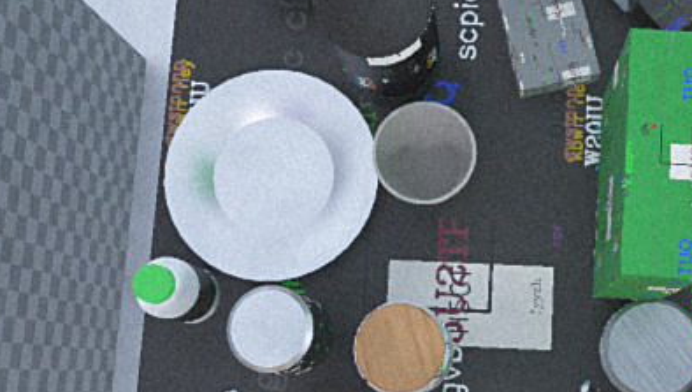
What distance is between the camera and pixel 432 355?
0.818m

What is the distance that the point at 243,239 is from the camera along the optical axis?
0.972 meters

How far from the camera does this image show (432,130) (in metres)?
0.947

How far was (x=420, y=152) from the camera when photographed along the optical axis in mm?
968

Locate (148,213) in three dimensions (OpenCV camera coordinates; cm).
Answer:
(-32.2, 2.8, 183.7)

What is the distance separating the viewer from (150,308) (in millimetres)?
887

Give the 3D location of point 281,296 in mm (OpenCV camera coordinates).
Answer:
(-48, 76, 843)

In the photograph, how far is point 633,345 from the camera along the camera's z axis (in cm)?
88.6

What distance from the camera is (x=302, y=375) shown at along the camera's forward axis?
953mm

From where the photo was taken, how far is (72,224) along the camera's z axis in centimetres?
160.2

